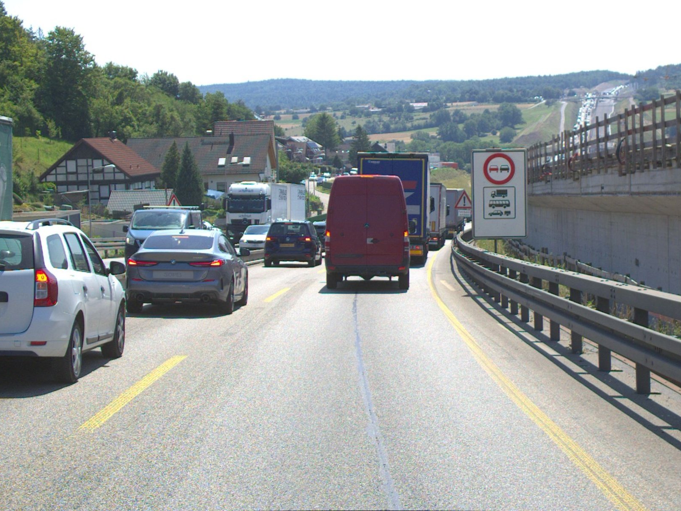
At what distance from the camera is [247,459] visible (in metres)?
9.57

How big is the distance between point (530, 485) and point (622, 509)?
890 millimetres

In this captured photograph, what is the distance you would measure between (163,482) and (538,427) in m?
3.59

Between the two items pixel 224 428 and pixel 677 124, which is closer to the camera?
pixel 224 428

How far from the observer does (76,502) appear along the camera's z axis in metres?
8.02

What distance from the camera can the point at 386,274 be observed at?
1290 inches

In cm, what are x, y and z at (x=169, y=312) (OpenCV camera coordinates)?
(-284, 94, 2427)

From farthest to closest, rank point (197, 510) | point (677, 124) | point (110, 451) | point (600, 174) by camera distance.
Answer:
1. point (600, 174)
2. point (677, 124)
3. point (110, 451)
4. point (197, 510)

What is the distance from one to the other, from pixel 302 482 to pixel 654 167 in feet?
94.0

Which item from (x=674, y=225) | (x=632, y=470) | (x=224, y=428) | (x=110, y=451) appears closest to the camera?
(x=632, y=470)

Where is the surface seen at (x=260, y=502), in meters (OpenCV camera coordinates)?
(-0.44, 1.35, 8.06)

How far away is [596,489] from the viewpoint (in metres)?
8.57

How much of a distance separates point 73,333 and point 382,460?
441 centimetres

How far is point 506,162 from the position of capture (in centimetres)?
3271

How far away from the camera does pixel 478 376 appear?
14.7m

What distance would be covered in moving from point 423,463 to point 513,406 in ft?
10.1

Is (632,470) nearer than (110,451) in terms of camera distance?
Yes

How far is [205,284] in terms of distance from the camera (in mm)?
23400

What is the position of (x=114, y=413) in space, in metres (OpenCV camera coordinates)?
(-1.81, 1.26, 11.73)

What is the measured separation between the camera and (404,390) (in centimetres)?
1357

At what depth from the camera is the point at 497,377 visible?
1461 cm

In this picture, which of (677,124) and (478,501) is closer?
(478,501)

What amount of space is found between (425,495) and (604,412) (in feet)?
13.5
